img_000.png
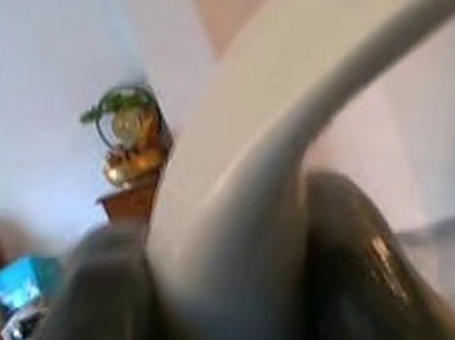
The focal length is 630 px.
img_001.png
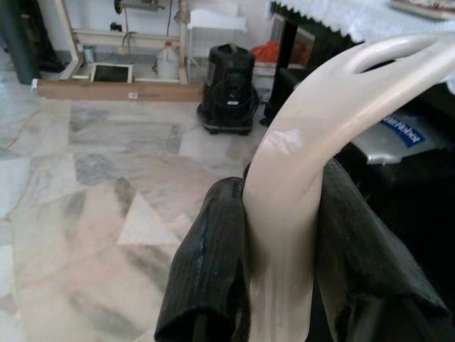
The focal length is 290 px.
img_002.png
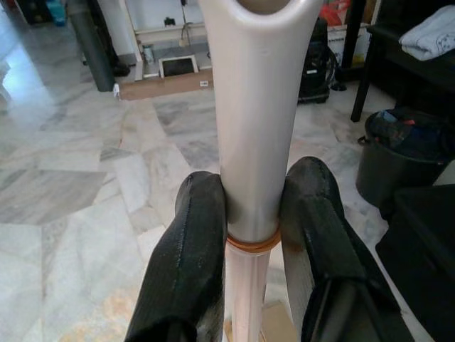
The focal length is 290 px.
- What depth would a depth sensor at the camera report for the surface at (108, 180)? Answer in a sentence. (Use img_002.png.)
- It's about 46.9 in away.
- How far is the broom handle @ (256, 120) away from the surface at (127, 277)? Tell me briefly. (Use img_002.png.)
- Approximately 36.4 in.
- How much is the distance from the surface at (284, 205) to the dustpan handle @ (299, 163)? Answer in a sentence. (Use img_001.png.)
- They're about 0.4 in apart.
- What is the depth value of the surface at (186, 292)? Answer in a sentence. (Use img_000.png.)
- Its depth is about 2.8 in.
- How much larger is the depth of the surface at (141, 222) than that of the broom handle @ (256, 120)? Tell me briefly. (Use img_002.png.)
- Looks like 37.4 in.
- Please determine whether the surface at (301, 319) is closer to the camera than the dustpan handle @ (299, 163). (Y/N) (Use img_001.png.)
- N
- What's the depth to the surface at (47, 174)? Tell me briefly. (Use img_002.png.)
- 48.5 in.
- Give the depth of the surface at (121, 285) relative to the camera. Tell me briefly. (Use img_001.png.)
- 32.7 in from the camera.
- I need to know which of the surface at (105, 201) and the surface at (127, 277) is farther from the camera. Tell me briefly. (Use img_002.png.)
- Probably the surface at (105, 201).
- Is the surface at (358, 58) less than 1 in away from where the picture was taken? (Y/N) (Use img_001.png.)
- N
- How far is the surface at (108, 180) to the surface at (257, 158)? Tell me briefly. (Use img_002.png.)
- Best guess: 48.3 in.
